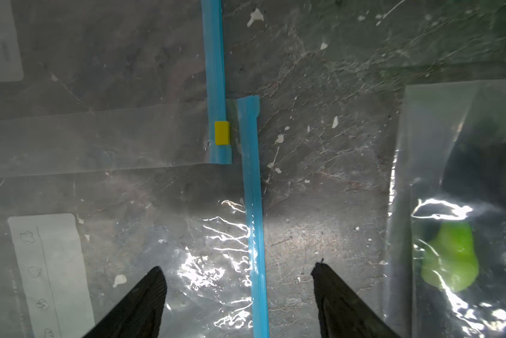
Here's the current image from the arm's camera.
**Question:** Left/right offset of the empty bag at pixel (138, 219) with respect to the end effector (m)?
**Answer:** 0.072 metres to the left

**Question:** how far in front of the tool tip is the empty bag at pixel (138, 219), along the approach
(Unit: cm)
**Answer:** 5.0 centimetres

